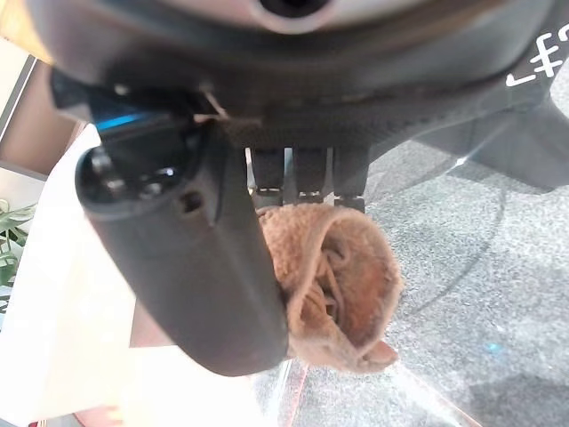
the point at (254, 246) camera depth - 6.3 cm
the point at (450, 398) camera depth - 39.1 cm
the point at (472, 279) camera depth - 40.8 cm
